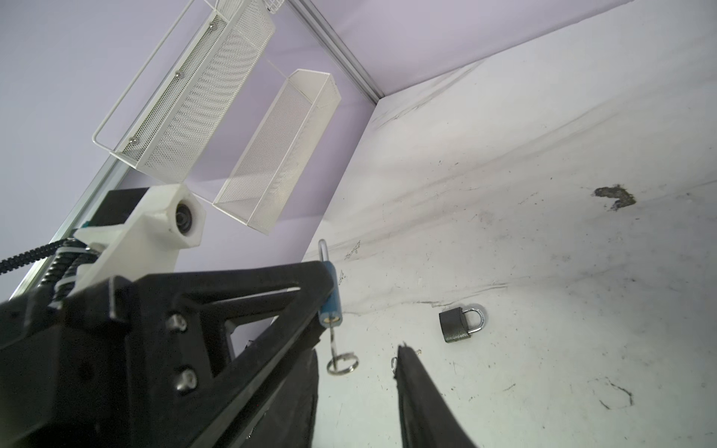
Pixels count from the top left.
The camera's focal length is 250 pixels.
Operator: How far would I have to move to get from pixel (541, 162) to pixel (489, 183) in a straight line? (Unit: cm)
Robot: 6.3 cm
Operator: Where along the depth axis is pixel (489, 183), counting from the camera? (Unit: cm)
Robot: 35.5 cm
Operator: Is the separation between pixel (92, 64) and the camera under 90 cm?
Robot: yes
